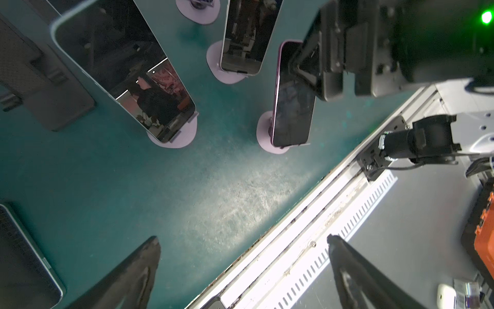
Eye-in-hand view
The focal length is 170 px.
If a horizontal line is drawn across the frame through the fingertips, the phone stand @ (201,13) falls above it.
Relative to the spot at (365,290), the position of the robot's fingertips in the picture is higher.
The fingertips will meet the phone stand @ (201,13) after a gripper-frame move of 7.8cm left, 15.8cm up and 35.5cm forward.
